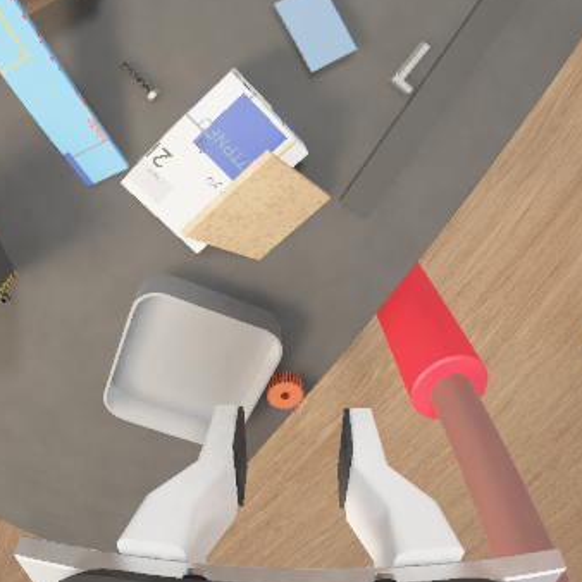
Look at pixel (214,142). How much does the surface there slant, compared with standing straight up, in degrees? 90
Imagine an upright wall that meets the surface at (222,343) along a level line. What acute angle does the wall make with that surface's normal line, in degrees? 0
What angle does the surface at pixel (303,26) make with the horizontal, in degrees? 0
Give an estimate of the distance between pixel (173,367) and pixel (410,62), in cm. 36.5
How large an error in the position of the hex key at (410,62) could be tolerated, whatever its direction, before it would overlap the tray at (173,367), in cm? 23.4
